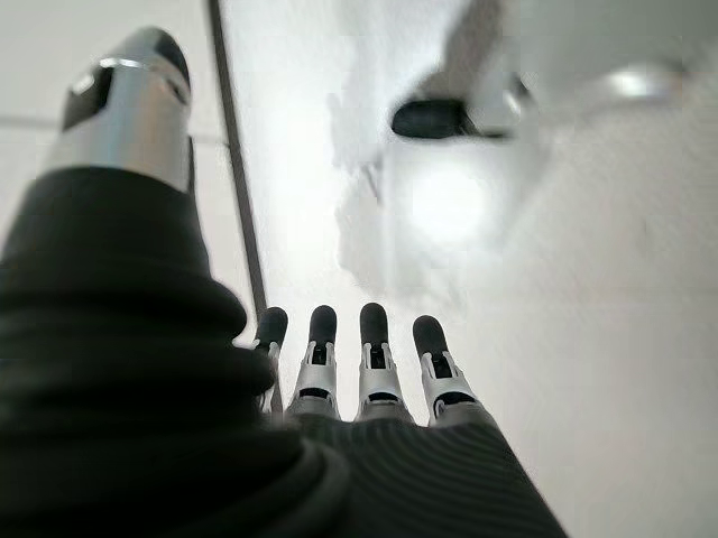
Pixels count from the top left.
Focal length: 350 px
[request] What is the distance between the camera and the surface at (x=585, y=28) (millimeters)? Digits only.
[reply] 499
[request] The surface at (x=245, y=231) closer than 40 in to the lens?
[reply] Yes.
